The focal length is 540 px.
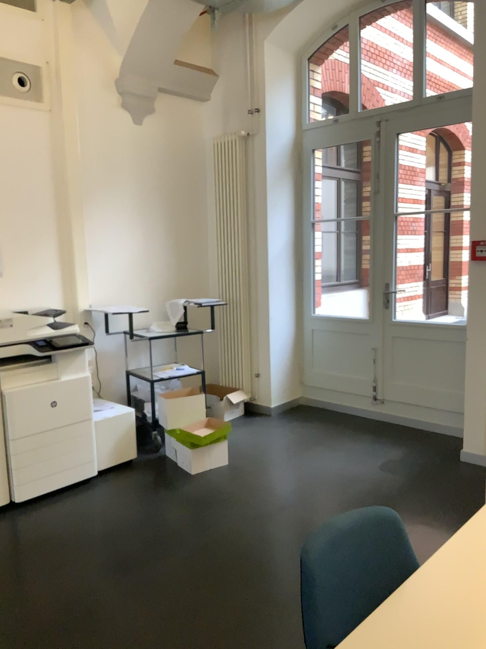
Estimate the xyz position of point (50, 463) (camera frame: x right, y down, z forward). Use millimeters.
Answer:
(-1245, 952, 3531)

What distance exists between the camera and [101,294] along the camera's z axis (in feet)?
15.2

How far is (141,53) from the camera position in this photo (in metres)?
4.43

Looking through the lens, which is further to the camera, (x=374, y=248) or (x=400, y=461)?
(x=374, y=248)

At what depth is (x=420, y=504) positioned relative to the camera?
3258 mm

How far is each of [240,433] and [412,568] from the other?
3.25m

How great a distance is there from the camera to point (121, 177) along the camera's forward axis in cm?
472

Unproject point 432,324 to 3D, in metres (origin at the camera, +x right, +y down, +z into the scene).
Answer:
(1.58, 0.06, 4.49)

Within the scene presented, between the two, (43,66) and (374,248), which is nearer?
(43,66)

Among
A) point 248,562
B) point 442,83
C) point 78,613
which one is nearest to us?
point 78,613

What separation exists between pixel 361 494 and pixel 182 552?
4.04ft

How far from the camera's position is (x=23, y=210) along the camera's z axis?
4.05m

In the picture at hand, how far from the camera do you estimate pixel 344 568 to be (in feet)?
4.27

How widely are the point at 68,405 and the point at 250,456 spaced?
4.59 ft

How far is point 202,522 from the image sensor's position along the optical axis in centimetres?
310

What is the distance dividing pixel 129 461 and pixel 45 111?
272 cm

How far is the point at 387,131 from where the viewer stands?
4523 millimetres

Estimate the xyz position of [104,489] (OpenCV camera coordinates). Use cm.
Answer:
(-91, 113, 357)

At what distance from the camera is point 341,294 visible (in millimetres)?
4992

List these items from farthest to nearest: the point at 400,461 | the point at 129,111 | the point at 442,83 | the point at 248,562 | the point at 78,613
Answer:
the point at 129,111 > the point at 442,83 > the point at 400,461 > the point at 248,562 > the point at 78,613

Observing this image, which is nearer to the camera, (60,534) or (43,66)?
(60,534)

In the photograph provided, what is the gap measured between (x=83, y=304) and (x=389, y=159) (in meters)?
2.83

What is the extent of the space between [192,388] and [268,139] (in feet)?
7.71
